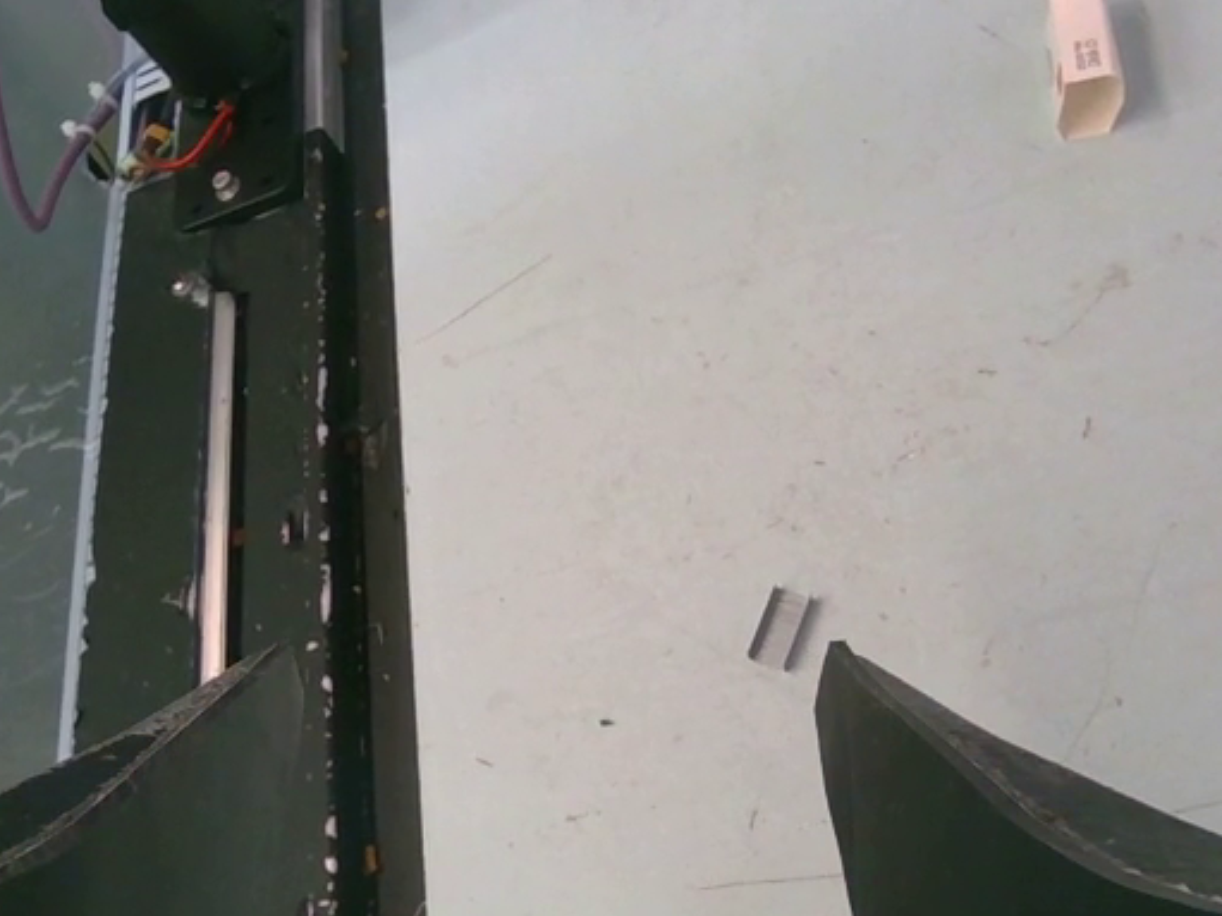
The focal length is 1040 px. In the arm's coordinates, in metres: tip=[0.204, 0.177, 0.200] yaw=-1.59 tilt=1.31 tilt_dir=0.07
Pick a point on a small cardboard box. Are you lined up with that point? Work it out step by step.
Small cardboard box: pixel (1089, 87)
Spot straight below the gripper: (764, 849)
Gap right in the picture: about 0.133 m
Gap up in the picture: about 0.239 m
Picture right, in the arm's axes = (cos(yaw), sin(yaw)) = (cos(-1.59), sin(-1.59)) = (-0.019, -1.000)
Picture up, in the arm's axes = (-sin(yaw), cos(yaw)) = (1.000, -0.019)
Move = gap right * picture right + gap up * picture up = 0.133 * (-0.019, -1.000) + 0.239 * (1.000, -0.019) = (0.236, -0.138) m
Target = tip + move = (0.204, 0.177) + (0.236, -0.138) = (0.440, 0.039) m
Distance to move = sqrt(0.236^2 + (-0.138)^2) = 0.273 m
Lined up (within 0.02 m)? 0.273 >= 0.02, so no
